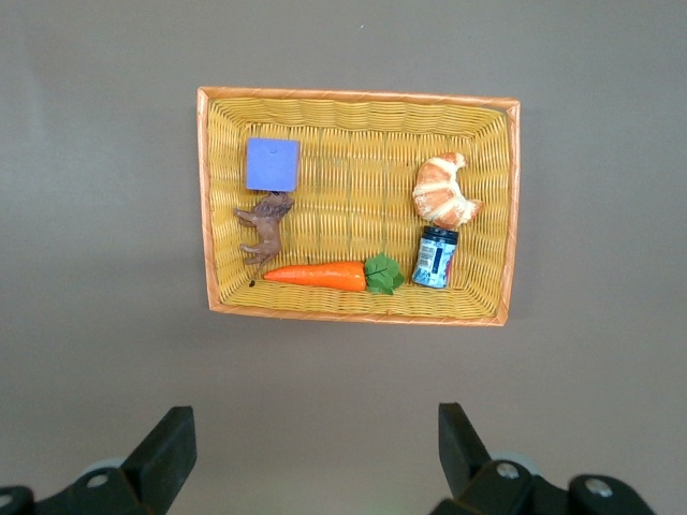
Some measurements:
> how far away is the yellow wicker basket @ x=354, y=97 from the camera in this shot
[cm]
49.5 centimeters
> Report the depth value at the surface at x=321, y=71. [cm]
55.3 centimeters
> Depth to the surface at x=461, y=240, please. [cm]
57.9 centimeters
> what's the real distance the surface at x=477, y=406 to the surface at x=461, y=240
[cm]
25.3 centimeters
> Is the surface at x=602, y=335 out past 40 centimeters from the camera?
yes
